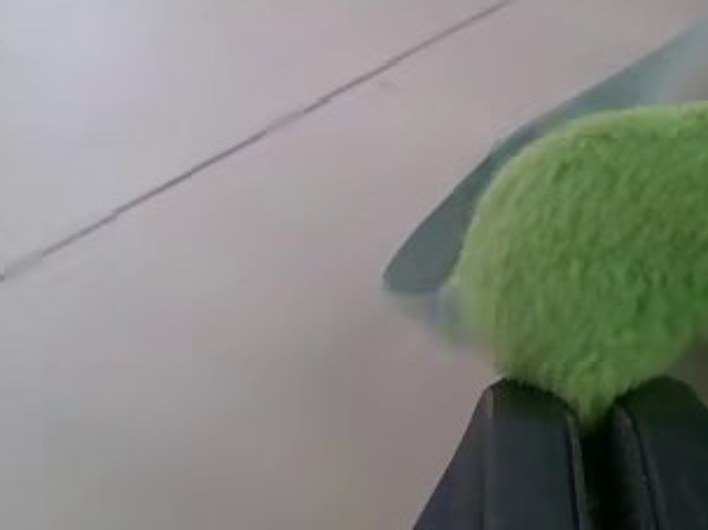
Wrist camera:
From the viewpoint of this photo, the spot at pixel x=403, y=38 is 20 in away.
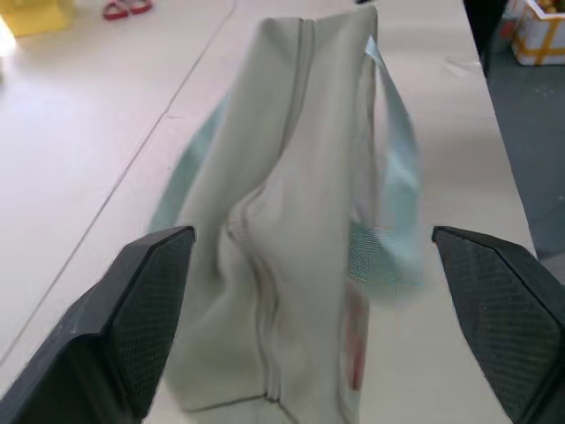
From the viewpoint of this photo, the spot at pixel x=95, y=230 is 12 in away.
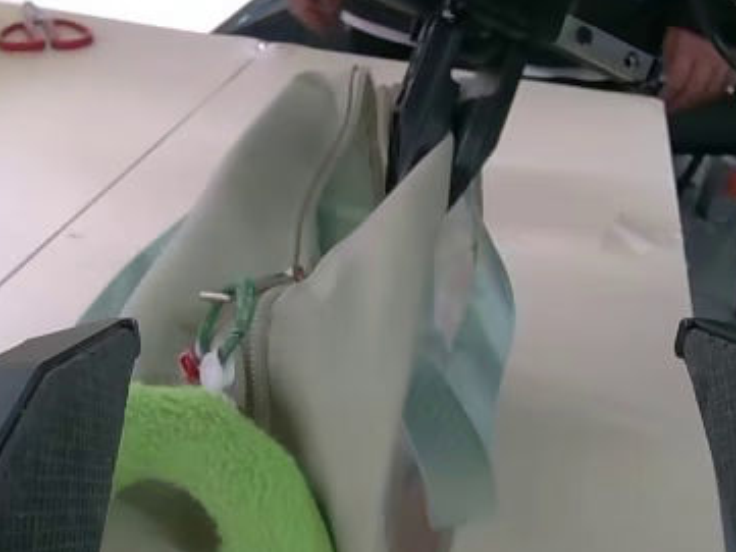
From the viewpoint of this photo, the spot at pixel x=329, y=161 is 10 in away.
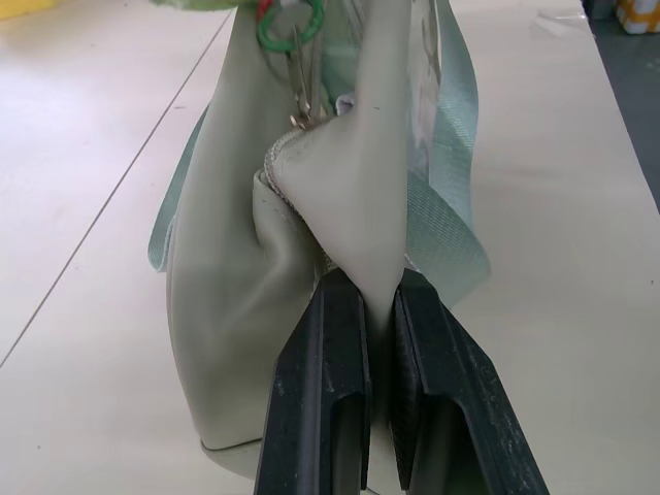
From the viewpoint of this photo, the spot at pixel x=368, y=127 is 3 in away.
